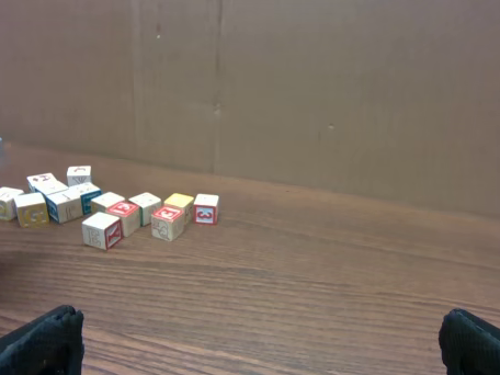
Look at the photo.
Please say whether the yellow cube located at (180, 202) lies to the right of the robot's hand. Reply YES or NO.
NO

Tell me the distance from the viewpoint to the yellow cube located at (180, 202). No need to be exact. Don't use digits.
four hundred sixty-seven millimetres

